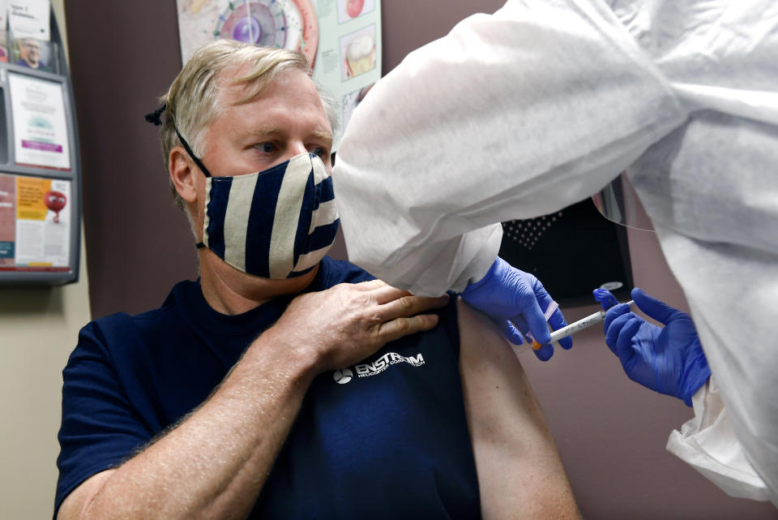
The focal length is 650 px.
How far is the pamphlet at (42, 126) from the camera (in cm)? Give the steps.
Endpoints: (34, 76), (42, 166)
Physical size ≈ 29.5 cm
Size in pixels = √((42 − 34)² + (166 − 76)²) = 90 px
Depth = focal length × physical size ÷ size in pixels = 650 × 29.5 ÷ 90 = 213.1 cm
